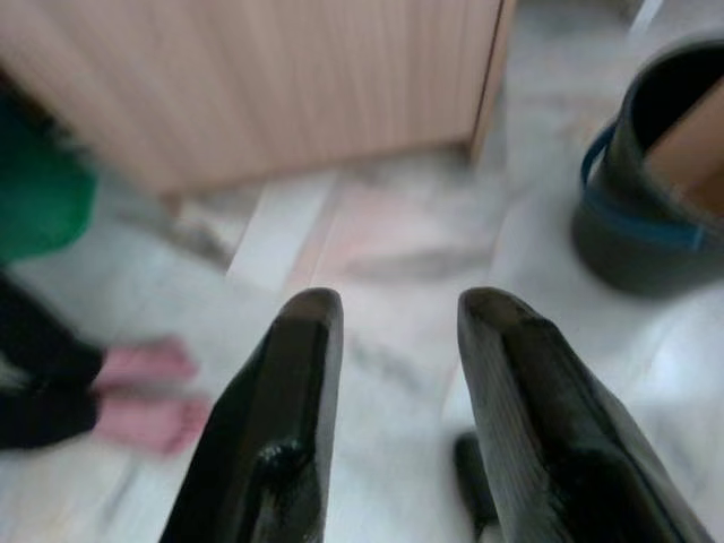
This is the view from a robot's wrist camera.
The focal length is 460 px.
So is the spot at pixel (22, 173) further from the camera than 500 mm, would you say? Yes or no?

yes

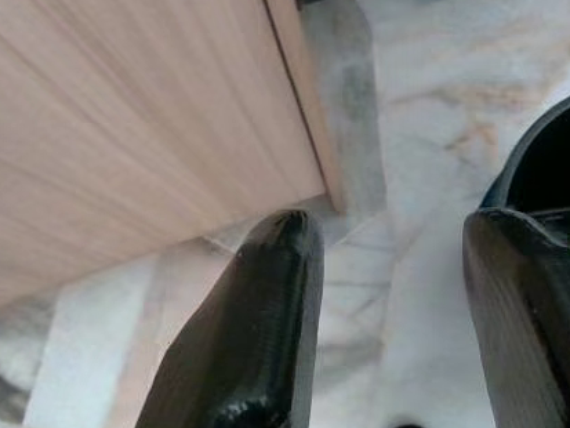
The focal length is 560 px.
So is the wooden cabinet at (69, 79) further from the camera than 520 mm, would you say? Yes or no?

no

